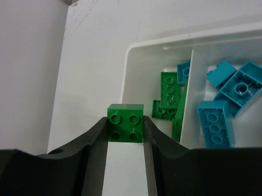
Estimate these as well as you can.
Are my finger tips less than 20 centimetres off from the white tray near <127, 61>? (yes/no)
yes

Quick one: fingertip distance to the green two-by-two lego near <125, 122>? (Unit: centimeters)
1.0 centimetres

